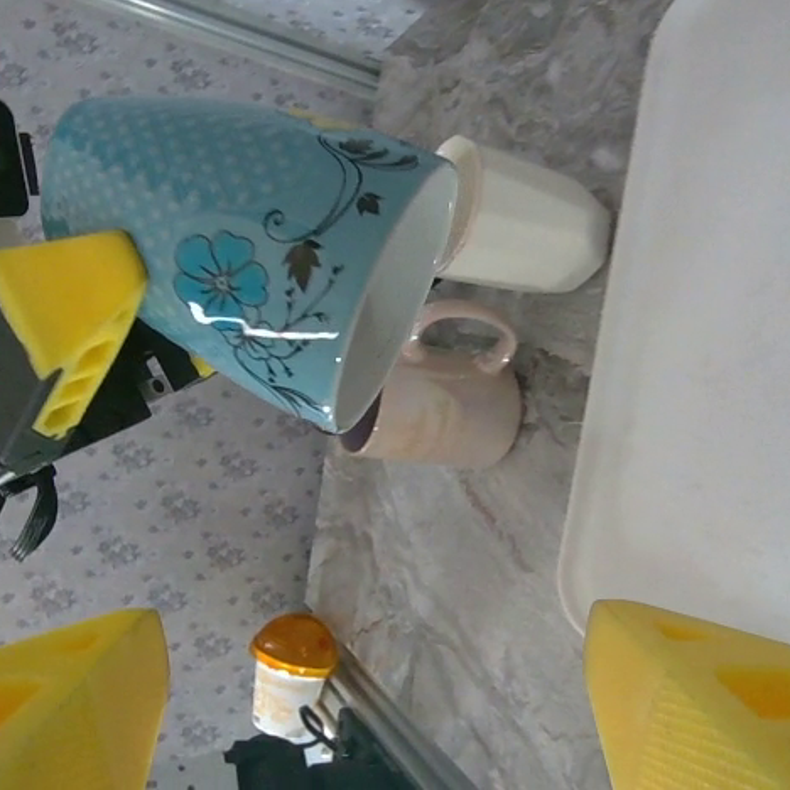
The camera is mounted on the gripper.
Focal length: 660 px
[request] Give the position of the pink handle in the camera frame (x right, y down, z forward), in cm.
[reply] 8.8, -1.8, 47.3
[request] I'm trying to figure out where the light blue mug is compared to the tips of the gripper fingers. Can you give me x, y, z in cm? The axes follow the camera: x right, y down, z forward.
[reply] -1.9, -7.0, 5.8
